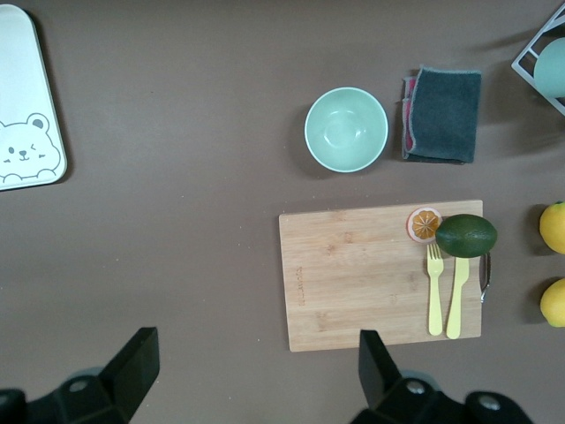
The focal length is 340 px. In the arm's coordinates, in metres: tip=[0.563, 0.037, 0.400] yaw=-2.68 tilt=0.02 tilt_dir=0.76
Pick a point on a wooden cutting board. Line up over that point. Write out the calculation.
Wooden cutting board: at (356, 274)
Where the gripper would land: (279, 221)
Gap right in the image ≈ 0.125 m
Gap up in the image ≈ -0.089 m
Image right, in the arm's axes = (cos(yaw), sin(yaw)) = (cos(-2.68), sin(-2.68)) = (-0.895, -0.445)
Image up, in the arm's axes = (-sin(yaw), cos(yaw)) = (0.445, -0.895)
Move = gap right · image right + gap up · image up = 0.125 · (-0.895, -0.445) + (-0.089) · (0.445, -0.895) = (-0.151, 0.024) m
New position = tip + move = (0.563, 0.037) + (-0.151, 0.024) = (0.412, 0.061) m
Length of the move = √((-0.151)² + 0.024²) = 0.153 m
Lined up to begin with (within 0.02 m)? 0.153 ≥ 0.02, so no
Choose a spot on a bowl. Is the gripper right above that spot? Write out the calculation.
Bowl: at (346, 127)
Where the gripper would land: (279, 221)
Gap right in the image ≈ 0.106 m
Gap up in the image ≈ 0.145 m
Image right, in the arm's axes = (cos(yaw), sin(yaw)) = (cos(-2.68), sin(-2.68)) = (-0.895, -0.445)
Image up, in the arm's axes = (-sin(yaw), cos(yaw)) = (0.445, -0.895)
Move = gap right · image right + gap up · image up = 0.106 · (-0.895, -0.445) + 0.145 · (0.445, -0.895) = (-0.030, -0.177) m
New position = tip + move = (0.563, 0.037) + (-0.030, -0.177) = (0.533, -0.140) m
Length of the move = √((-0.030)² + (-0.177)²) = 0.180 m
Lined up (within 0.02 m)? 0.180 ≥ 0.02, so no
